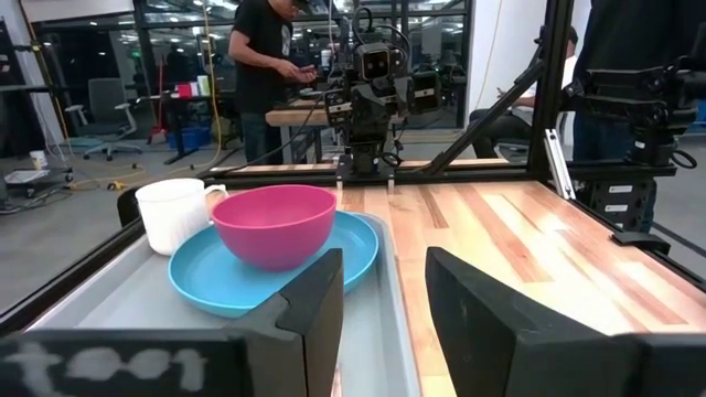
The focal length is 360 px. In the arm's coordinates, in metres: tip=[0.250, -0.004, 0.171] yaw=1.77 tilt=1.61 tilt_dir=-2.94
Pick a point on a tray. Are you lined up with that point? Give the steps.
Tray: at (126, 299)
Going straight down, the gripper lands: below the image
Gap right in the image: about -0.302 m
Gap up in the image: about 0.277 m
Image right, in the arm's axes = (cos(yaw), sin(yaw)) = (cos(1.77), sin(1.77)) = (-0.198, 0.980)
Image up, in the arm's axes = (-sin(yaw), cos(yaw)) = (-0.980, -0.198)
Move = gap right * image right + gap up * image up = -0.302 * (-0.198, 0.980) + 0.277 * (-0.980, -0.198) = (-0.212, -0.351) m
New position = tip + move = (0.250, -0.004) + (-0.212, -0.351) = (0.038, -0.355) m
Length of the move = sqrt((-0.212)^2 + (-0.351)^2) = 0.410 m
Lined up (within 0.02 m)? 0.410 >= 0.02, so no
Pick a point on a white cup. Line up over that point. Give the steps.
White cup: at (172, 197)
Going straight down, the gripper lands: below the image
Gap right in the image: about -0.260 m
Gap up in the image: about 0.353 m
Image right, in the arm's axes = (cos(yaw), sin(yaw)) = (cos(1.77), sin(1.77)) = (-0.198, 0.980)
Image up, in the arm's axes = (-sin(yaw), cos(yaw)) = (-0.980, -0.198)
Move = gap right * image right + gap up * image up = -0.260 * (-0.198, 0.980) + 0.353 * (-0.980, -0.198) = (-0.294, -0.325) m
New position = tip + move = (0.250, -0.004) + (-0.294, -0.325) = (-0.044, -0.329) m
Length of the move = sqrt((-0.294)^2 + (-0.325)^2) = 0.438 m
Lined up already (within 0.02 m)? 0.438 >= 0.02, so no
